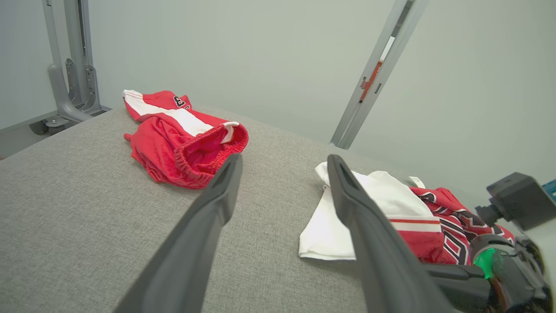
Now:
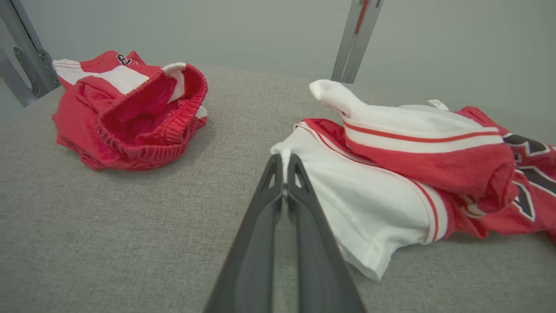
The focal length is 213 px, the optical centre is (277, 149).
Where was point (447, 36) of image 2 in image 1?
[430, 124]
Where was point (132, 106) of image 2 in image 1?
[196, 144]
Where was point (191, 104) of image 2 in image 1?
[235, 150]
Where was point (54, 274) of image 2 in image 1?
[123, 249]
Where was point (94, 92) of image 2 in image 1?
[168, 127]
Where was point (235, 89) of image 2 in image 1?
[257, 140]
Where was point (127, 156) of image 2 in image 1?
[187, 177]
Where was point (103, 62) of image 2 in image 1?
[161, 98]
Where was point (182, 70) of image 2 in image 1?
[234, 126]
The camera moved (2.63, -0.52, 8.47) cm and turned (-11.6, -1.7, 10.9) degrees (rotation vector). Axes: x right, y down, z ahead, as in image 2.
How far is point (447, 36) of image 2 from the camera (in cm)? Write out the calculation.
Match in image 1: (430, 124)
Lens distortion: too large to triangulate
Depth by eye ~ 59.5 cm
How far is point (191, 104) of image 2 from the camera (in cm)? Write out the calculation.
Match in image 1: (235, 150)
Lens distortion: small
Corrected for the turn = (235, 150) rotated by (11.6, 1.7, -10.9) degrees = (238, 114)
Shift in x = 238 - 191 = 47 px
Pixels from centre = 238 - 277 = -39 px
Depth = (focal length * move right - pixels from centre * move ahead) / shift = (213 * 2.63 - (-39) * 8.47) / 47 = (560.19 - (-330.33)) / 47 = 890.52 / 47 = 18.9 cm
